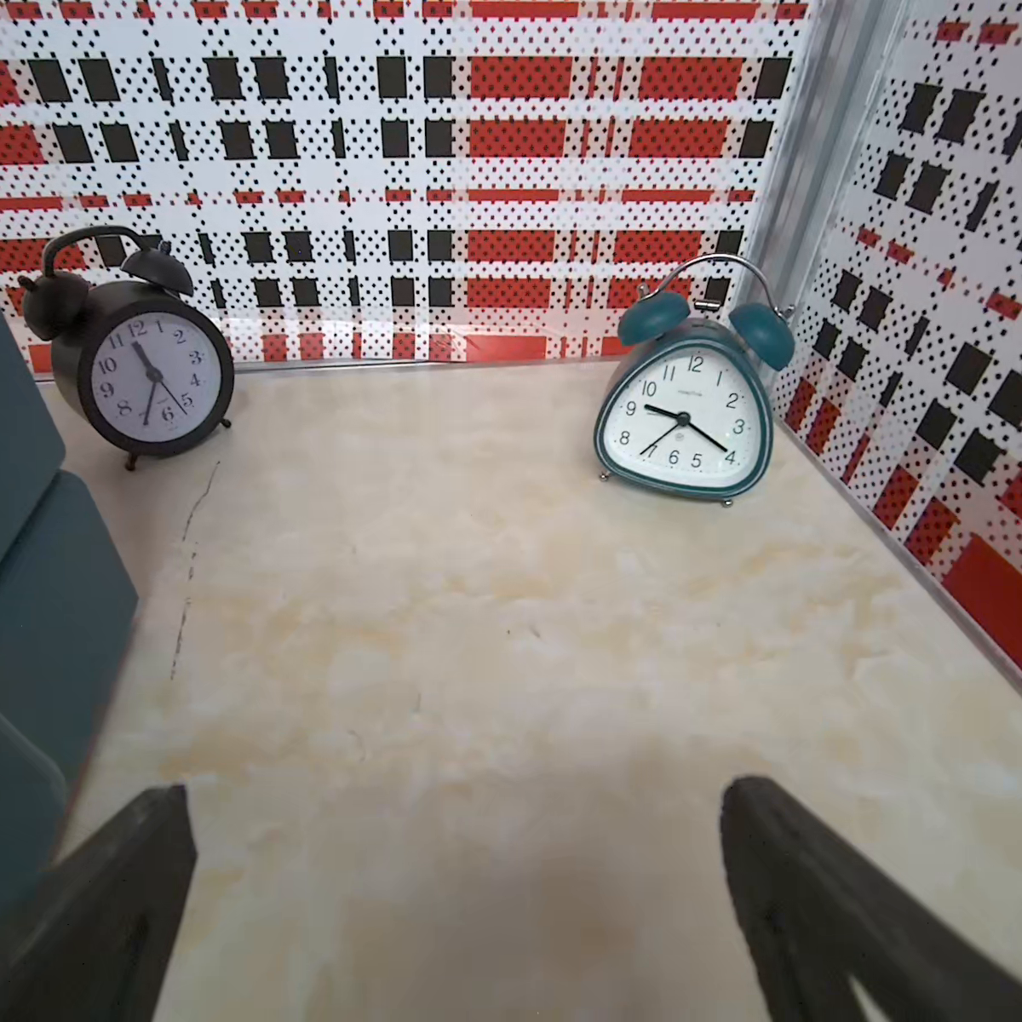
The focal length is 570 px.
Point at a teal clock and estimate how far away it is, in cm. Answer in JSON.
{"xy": [686, 420], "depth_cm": 29.0}
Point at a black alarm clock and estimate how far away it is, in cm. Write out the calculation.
Position in the image: (140, 356)
Edge pixels: (55, 380), (189, 305)
Apparent span = √((189 − 55)² + (380 − 305)²) = 154 px
Actual span ≈ 8.0 cm
Distance from the camera = focal length × actual span ÷ apparent span = 570 × 8.0 ÷ 154 = 29.6 cm
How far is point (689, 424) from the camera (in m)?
0.29
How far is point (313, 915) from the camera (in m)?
0.18
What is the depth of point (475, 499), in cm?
32.7
